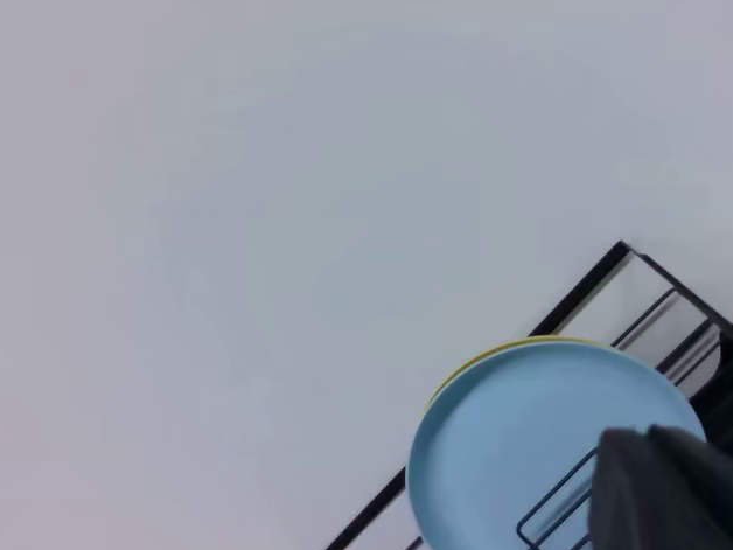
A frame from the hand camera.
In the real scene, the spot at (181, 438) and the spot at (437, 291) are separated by 10.4 inches, point to point.
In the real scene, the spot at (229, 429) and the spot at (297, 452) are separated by 2.5 inches, point to point.
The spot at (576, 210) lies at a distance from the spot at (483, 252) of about 3.1 inches.
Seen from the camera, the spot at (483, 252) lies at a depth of 22.7 inches.
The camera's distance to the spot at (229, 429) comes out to 24.7 inches.
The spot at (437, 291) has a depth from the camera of 23.0 inches.
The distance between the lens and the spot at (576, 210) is 22.4 inches.
